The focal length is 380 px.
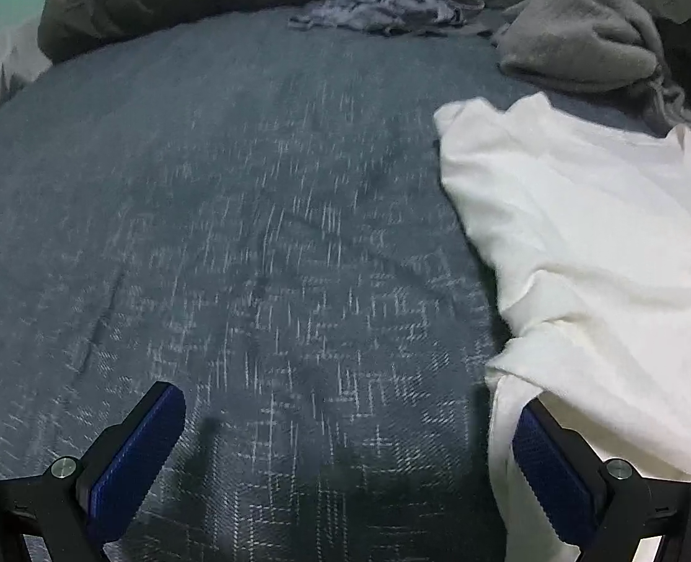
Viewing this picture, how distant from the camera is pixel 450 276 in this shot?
7.07 inches

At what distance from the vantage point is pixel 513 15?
13.64 inches

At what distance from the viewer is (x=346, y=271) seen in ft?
0.606

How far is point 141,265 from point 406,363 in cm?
15.2

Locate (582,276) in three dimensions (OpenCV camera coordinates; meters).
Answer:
(0.112, -0.002, 0.156)

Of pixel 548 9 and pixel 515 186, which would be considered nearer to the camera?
pixel 515 186

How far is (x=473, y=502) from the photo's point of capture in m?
0.115

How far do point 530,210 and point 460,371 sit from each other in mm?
95

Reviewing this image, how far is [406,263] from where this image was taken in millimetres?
186

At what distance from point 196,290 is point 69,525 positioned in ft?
0.471

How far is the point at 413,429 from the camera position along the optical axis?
0.135 meters

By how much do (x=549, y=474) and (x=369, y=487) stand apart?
0.066 m

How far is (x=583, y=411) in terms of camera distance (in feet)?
0.367

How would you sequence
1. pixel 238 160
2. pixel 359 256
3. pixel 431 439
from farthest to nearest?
pixel 238 160 → pixel 359 256 → pixel 431 439

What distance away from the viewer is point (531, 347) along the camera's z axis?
0.430 feet

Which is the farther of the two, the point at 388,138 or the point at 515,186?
the point at 388,138

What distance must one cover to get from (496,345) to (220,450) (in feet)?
0.396

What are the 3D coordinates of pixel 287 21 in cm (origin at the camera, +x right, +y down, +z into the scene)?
(-9.0, -40.7, 49.7)

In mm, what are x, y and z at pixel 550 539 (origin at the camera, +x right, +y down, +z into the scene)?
(67, 85, 90)

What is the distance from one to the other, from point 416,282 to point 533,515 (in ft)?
0.377

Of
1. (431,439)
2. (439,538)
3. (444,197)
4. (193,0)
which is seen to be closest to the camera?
(439,538)

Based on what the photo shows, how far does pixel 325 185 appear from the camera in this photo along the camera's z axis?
228 millimetres

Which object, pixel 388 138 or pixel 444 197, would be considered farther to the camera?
pixel 388 138
